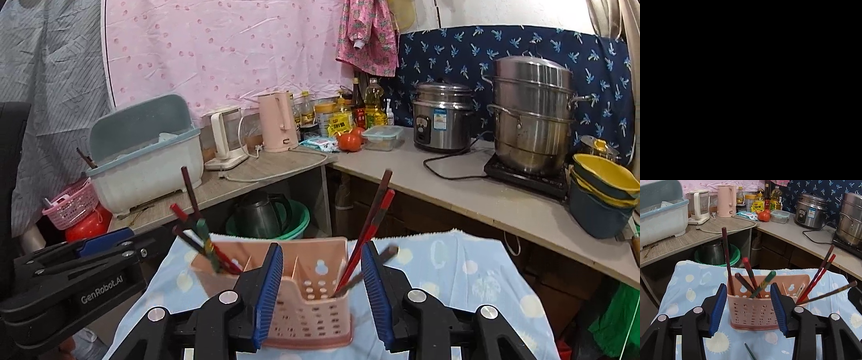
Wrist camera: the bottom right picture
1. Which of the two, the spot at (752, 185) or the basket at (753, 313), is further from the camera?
The farther one is the spot at (752, 185).
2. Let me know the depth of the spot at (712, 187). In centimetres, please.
Maybe 78.0 centimetres.
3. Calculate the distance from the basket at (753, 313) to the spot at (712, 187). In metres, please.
Approximately 0.933 metres.
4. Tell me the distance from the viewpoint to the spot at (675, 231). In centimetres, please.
Somewhere near 55.0 centimetres.
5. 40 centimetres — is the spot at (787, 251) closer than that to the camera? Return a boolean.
False
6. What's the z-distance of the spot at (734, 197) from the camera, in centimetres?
I'd say 77.0 centimetres.
